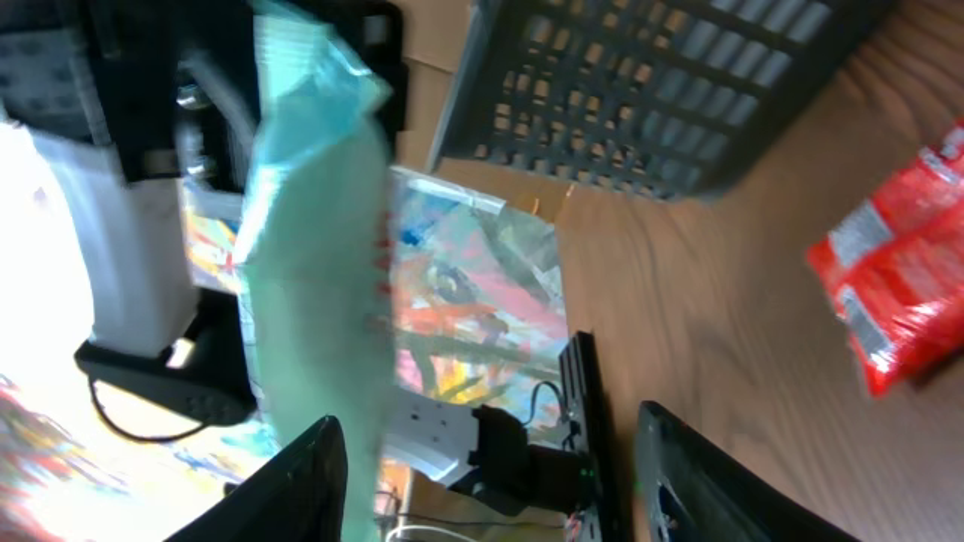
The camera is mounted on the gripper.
the red snack packet at (898, 298) approach depth from the gripper tips	6 in.
the red snack packet at (898, 298) L/R of the fingertips	Right.
